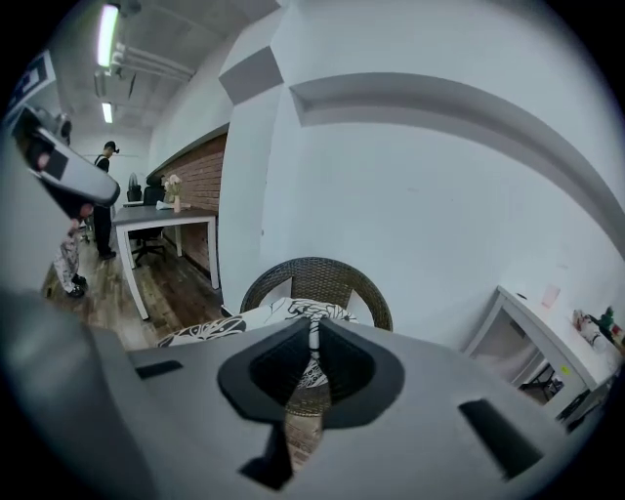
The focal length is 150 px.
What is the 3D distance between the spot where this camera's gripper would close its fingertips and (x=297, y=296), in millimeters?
584

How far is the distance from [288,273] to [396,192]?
22.93 inches

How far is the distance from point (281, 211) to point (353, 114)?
23.46 inches

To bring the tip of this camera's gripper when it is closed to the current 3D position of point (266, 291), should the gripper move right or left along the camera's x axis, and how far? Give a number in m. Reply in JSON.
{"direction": "left", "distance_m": 0.188}

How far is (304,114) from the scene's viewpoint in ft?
2.10

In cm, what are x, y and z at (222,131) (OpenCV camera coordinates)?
(-72.3, -91.8, 88.1)

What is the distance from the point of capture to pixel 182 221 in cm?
87.8

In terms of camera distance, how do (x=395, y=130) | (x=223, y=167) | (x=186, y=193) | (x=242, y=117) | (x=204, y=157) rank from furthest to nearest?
(x=186, y=193) > (x=204, y=157) > (x=223, y=167) > (x=242, y=117) > (x=395, y=130)

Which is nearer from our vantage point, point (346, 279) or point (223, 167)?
point (346, 279)

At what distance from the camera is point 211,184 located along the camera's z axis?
45.09 inches

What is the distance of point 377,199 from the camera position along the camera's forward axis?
1.929 feet

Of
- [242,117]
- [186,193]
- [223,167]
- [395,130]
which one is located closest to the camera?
[395,130]

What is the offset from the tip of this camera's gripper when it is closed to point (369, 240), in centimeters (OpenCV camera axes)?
(26.0, -8.0, 52.9)

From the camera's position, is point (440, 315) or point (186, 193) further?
point (186, 193)

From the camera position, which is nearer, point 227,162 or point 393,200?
point 393,200

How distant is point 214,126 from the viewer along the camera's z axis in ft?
2.73

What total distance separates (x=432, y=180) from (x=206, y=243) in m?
1.81

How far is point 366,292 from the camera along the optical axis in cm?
58.0

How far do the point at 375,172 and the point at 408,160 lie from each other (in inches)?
5.92

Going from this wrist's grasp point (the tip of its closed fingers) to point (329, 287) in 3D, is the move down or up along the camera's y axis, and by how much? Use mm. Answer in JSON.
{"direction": "down", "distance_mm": 135}

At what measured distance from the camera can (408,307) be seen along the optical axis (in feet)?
1.97

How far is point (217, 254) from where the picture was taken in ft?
4.05

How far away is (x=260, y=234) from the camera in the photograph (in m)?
0.67

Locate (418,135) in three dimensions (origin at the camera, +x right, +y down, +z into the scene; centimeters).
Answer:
(44.2, -46.8, 45.1)

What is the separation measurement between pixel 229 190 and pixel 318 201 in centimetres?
51.1

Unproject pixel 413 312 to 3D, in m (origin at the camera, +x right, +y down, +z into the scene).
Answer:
(0.481, 0.314, 0.592)

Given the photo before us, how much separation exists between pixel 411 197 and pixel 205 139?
66.22 inches
